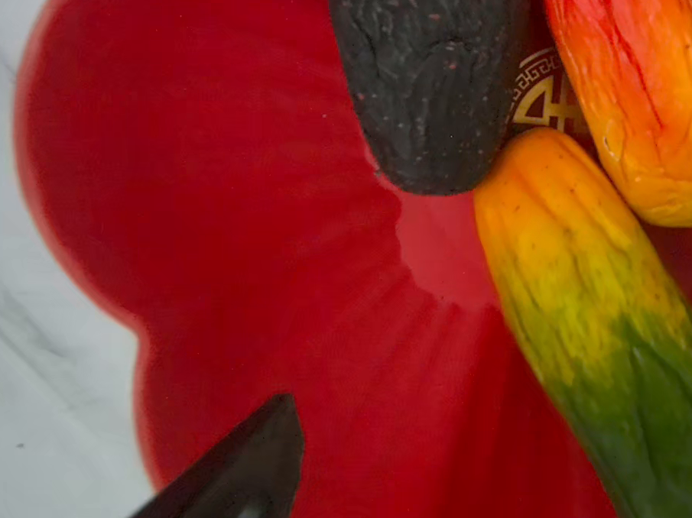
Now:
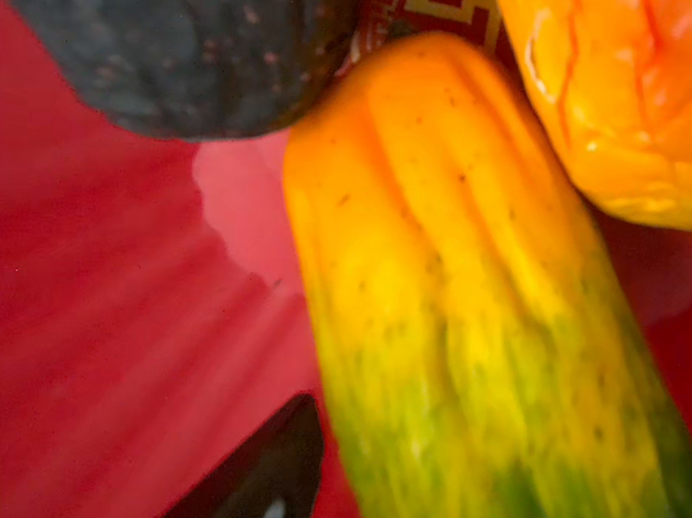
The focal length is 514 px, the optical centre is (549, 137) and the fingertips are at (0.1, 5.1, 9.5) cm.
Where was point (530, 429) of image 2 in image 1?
[626, 294]
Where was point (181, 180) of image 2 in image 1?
[391, 236]
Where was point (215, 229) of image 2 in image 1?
[406, 265]
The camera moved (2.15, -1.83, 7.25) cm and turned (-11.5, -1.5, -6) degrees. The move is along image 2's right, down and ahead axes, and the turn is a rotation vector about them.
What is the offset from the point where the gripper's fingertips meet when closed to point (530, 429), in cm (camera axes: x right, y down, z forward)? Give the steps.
In image 1: (626, 294)
Lens distortion: small
Without the rotation = (626, 294) rotated by (11.5, 1.5, 6) degrees = (625, 194)
Shift in y = 194 - 429 = -235 px
Pixels from centre = 194 - 137 = 57 px
Depth = (focal length · move down - pixels from centre · move ahead) / shift = (514 · (-1.83) - 57 · 7.25) / (-235) = (-940.62 - 413.25) / (-235) = -1353.87 / (-235) = 5.8 cm
Right of the camera ≈ -0.2 cm
Down from the camera ≈ 3.1 cm
From the fingertips = (right, down, depth) - fingertips = (-0.2, 3.1, 5.8) - (0.1, 5.1, 9.5) = (-0.3, -2.0, -3.7) cm
Would closing now pinch that exact spot? no
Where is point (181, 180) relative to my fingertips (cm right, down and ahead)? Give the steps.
In image 1: (391, 236)
Lens distortion: small
Without the rotation = (391, 236) rotated by (11.5, 1.5, 6) degrees = (404, 116)
Shift in x = 404 - 181 = 223 px
Pixels from centre = 404 - 549 = -145 px
Depth = (focal length · move right - pixels from centre · move ahead) / shift = (514 · 2.15 - (-145) · 7.25) / 223 = (1105.1 - (-1051.25)) / 223 = 2156.35 / 223 = 9.7 cm
Right of the camera = (x - centre x) · depth / focal length = (181 - 549) · 9.7 / 514 = -6.9 cm
Down from the camera = (y - centre y) · depth / focal length = (180 - 137) · 9.7 / 514 = 0.8 cm
From the fingertips = (right, down, depth) - fingertips = (-6.9, 0.8, 9.7) - (0.1, 5.1, 9.5) = (-7.0, -4.3, 0.2) cm
Would closing now pinch that exact spot? no
